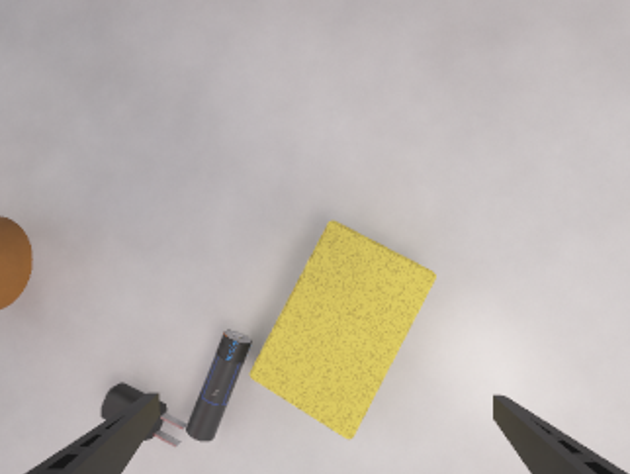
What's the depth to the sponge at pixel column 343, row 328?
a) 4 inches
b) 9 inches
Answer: b
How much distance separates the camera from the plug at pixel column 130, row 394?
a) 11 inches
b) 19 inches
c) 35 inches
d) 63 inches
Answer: a
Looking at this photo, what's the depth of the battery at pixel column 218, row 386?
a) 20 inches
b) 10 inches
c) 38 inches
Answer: b
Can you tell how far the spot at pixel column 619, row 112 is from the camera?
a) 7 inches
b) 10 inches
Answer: b
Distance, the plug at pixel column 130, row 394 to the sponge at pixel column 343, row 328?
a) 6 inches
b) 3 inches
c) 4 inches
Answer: a
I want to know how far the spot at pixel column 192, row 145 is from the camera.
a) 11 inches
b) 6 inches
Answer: a
